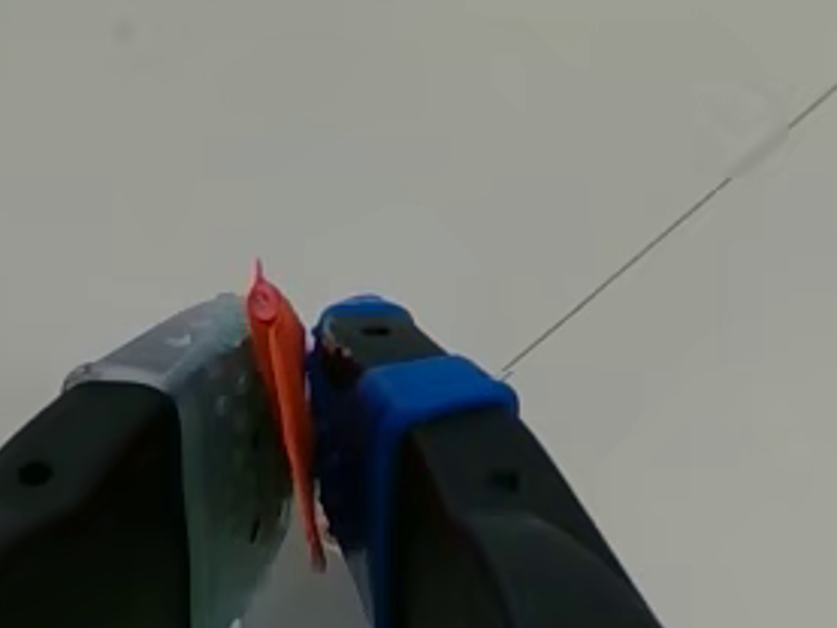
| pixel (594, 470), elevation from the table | 0 mm. |
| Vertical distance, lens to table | 261 mm. |
